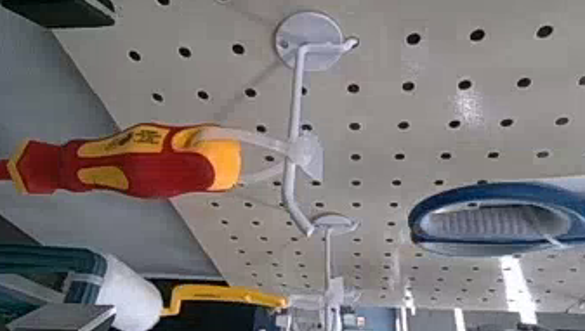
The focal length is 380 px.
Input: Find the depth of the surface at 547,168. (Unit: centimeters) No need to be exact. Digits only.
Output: 24
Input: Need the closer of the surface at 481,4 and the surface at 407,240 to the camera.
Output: surface at 481,4
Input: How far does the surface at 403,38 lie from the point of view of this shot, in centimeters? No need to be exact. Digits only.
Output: 18
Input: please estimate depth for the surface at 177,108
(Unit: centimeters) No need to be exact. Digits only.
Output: 23
